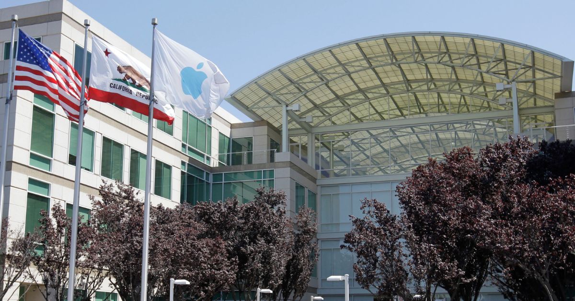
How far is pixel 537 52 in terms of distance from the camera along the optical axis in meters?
37.8

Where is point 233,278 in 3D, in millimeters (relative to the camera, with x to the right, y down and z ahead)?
(-2273, 5326, 28766)

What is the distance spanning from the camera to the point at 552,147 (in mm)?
29906

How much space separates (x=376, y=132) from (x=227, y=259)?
1882 centimetres

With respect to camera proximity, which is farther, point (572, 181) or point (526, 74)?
point (526, 74)

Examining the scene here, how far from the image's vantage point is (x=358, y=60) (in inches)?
1681

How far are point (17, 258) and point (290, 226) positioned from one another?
13145 mm

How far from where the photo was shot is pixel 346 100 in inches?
1898

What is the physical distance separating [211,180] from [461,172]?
19539 mm

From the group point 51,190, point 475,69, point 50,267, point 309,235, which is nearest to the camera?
point 50,267

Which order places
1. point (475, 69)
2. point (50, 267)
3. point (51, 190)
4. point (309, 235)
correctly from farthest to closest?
point (475, 69), point (309, 235), point (51, 190), point (50, 267)

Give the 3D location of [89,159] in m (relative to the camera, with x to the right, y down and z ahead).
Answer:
(-9.11, 0.42, 31.66)

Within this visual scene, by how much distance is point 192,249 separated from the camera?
86.8 ft

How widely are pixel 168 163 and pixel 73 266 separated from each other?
62.8ft

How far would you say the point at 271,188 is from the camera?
32.5 m

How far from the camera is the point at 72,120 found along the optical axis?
20.8 meters

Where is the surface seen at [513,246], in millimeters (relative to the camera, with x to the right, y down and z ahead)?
(7866, 3353, 23969)

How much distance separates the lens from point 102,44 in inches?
774

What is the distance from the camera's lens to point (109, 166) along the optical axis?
108 ft

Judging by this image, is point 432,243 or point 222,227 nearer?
point 432,243

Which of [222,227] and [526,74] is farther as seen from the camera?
[526,74]

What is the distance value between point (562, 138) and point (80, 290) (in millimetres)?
27665

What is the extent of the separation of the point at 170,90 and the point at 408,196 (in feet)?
37.3
